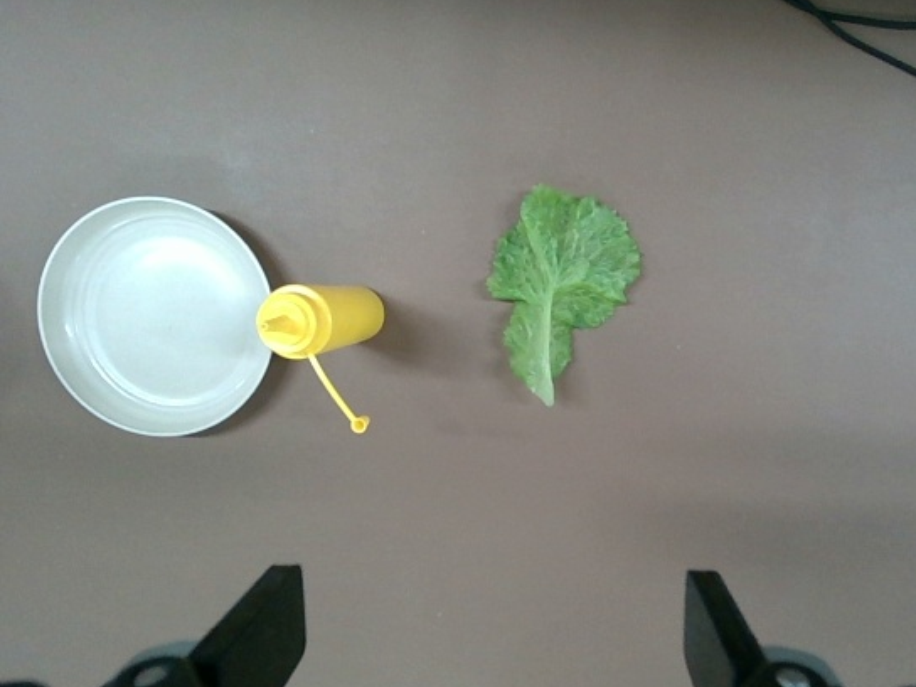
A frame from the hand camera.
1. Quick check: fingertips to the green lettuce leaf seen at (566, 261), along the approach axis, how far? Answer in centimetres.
37.9 centimetres
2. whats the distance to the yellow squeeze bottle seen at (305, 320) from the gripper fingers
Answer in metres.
0.290 metres
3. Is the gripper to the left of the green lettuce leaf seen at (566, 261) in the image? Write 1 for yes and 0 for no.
1
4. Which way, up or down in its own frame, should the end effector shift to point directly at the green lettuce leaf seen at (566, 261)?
up
